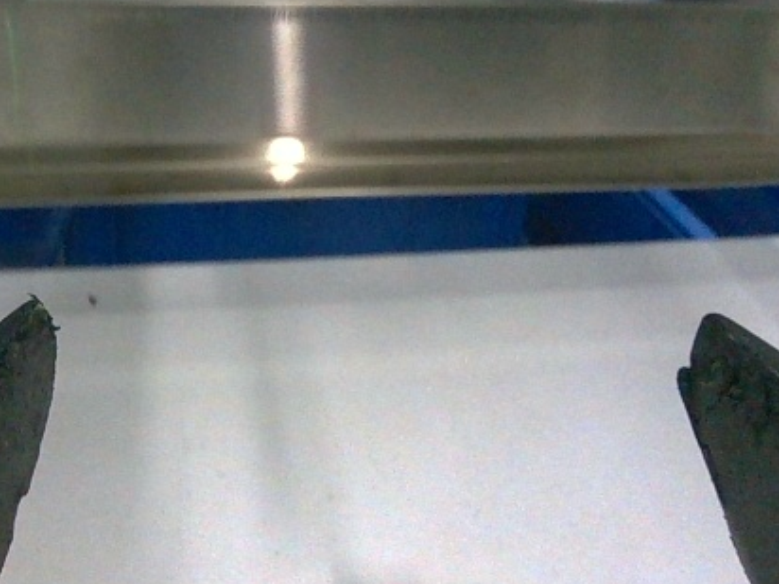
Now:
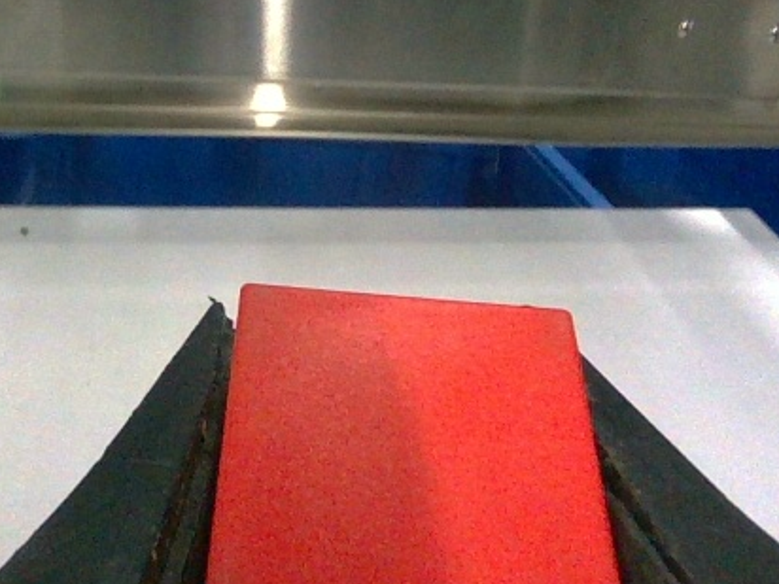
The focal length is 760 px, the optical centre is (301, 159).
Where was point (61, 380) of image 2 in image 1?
[154, 489]
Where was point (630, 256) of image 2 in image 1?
[751, 297]
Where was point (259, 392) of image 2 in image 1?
moved
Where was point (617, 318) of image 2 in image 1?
hidden
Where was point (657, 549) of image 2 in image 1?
on the gripper
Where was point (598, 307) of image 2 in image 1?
hidden
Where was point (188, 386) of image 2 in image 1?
on the gripper
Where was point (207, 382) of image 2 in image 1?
on the gripper
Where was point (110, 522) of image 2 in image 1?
on the gripper
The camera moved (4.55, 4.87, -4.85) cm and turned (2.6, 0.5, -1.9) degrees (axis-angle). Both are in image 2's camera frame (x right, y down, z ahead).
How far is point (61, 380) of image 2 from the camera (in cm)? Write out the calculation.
Same point in image 1: (154, 489)
Lens distortion: small
Without the rotation = (154, 489) rotated by (-2.6, -0.5, 1.9) degrees = (132, 526)
Shift in y = 526 - 380 = 146 px
Pixels from centre = 526 - 159 = 367 px
Depth = (focal length * move down - pixels from centre * move ahead) / shift = (760 * 4.87 - 367 * (-4.85)) / 146 = (3701.2 - (-1779.95)) / 146 = 5481.15 / 146 = 37.5 cm
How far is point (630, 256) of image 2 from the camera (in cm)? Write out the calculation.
Same point in image 1: (751, 297)
Lens distortion: small
Without the rotation = (751, 297) rotated by (-2.6, -0.5, 1.9) degrees = (741, 347)
Shift in x = 741 - 630 = 111 px
Pixels from centre = 741 - 301 = 440 px
Depth = (focal length * move right - pixels from centre * move ahead) / shift = (760 * 4.55 - 440 * (-4.85)) / 111 = (3458 - (-2134)) / 111 = 5592 / 111 = 50.4 cm
